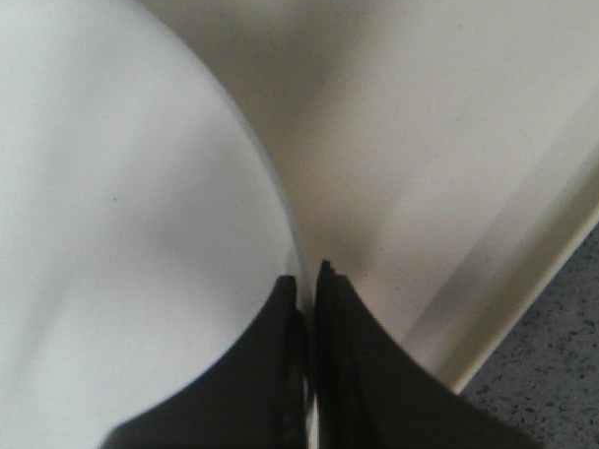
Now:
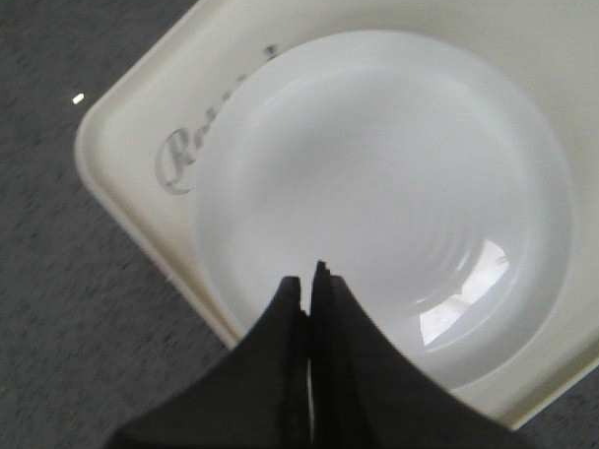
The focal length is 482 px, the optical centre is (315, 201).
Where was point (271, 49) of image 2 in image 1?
out of view
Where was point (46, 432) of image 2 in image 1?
out of view
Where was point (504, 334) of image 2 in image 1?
hidden
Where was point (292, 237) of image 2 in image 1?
out of view
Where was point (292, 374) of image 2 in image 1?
on the gripper
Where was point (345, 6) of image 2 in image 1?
out of view
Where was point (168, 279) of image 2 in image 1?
out of view
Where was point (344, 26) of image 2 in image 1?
out of view
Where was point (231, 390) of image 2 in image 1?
on the gripper
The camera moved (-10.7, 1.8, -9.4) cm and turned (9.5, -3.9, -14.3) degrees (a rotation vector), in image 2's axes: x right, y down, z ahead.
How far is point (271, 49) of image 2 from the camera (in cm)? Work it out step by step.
Match in image 1: out of view, so can't triangulate
Depth ≈ 26.0 cm
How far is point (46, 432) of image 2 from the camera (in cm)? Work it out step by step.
Match in image 1: out of view, so can't triangulate
Depth ≈ 27.3 cm
